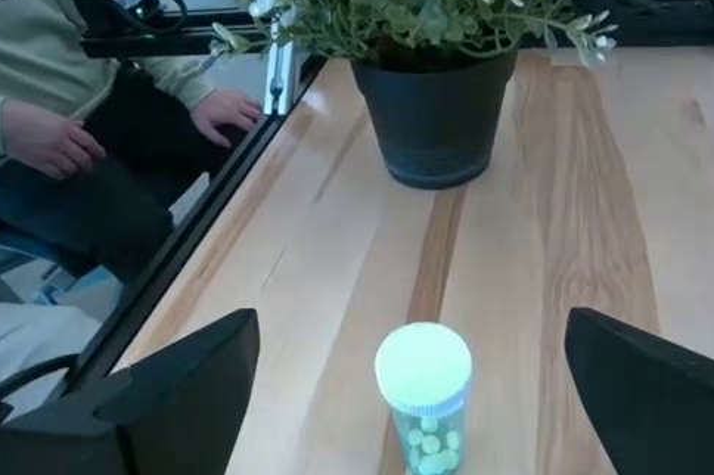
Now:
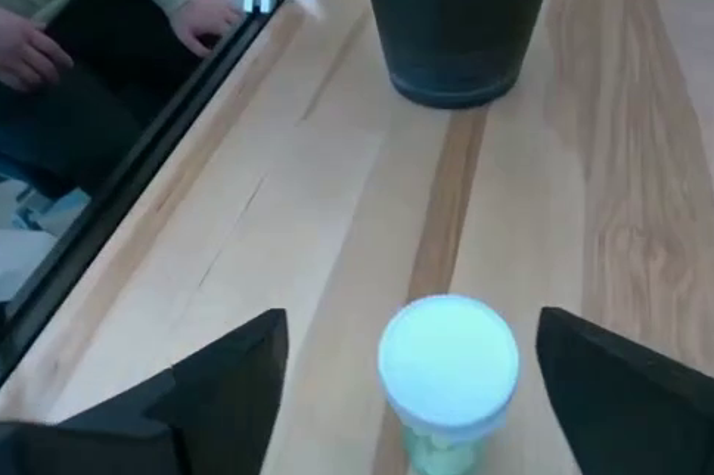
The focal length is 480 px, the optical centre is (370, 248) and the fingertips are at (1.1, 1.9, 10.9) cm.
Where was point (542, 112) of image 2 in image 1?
[509, 190]
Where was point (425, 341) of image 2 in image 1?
[410, 354]
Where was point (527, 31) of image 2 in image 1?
[492, 126]
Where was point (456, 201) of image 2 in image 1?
[440, 263]
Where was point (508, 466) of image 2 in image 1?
[486, 469]
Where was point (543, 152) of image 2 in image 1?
[510, 222]
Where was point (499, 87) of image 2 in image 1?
[473, 171]
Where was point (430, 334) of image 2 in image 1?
[411, 349]
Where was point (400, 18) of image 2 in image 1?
[391, 123]
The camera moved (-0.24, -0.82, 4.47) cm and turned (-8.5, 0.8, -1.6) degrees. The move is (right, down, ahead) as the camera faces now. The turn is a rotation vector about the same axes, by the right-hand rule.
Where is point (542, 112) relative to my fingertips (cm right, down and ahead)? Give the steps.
In image 1: (509, 190)
Lens distortion: small
Without the rotation = (509, 190) rotated by (8.5, -0.8, 1.6) degrees = (508, 120)
Disparity in x = 508 - 542 = -34 px
Pixels from centre = 508 - 370 = 138 px
Depth = (focal length × move right - pixels from centre × move ahead) / disparity = (480 × (-0.24) - 138 × 4.47) / (-34) = (-115.2 - 616.86) / (-34) = -732.06 / (-34) = 21.5 cm
Right of the camera = (x - centre x) × depth / focal length = (542 - 370) × 21.5 / 480 = 7.7 cm
Down from the camera = (y - centre y) × depth / focal length = (112 - 248) × 21.5 / 480 = -6.1 cm
Offset = (right, down, depth) - fingertips = (7.7, -6.1, 21.5) - (1.1, 1.9, 10.9) = (6.6, -8.0, 10.6) cm
Between the fingers? no
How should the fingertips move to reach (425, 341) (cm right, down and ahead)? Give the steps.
In image 1: (410, 354)
Lens distortion: small
Without the rotation = (410, 354) rotated by (8.5, -0.8, 1.6) degrees = (401, 282)
Disparity in y = 282 - 341 = -59 px
Pixels from centre = 282 - 248 = 34 px
Depth = (focal length × move down - pixels from centre × move ahead) / disparity = (480 × (-0.82) - 34 × 4.47) / (-59) = (-393.6 - 151.98) / (-59) = -545.58 / (-59) = 9.2 cm
Right of the camera = (x - centre x) × depth / focal length = (425 - 370) × 9.2 / 480 = 1.1 cm
Down from the camera = (y - centre y) × depth / focal length = (341 - 248) × 9.2 / 480 = 1.8 cm
Offset = (right, down, depth) - fingertips = (1.1, 1.8, 9.2) - (1.1, 1.9, 10.9) = (0.0, -0.1, -1.7) cm
Between the fingers? yes
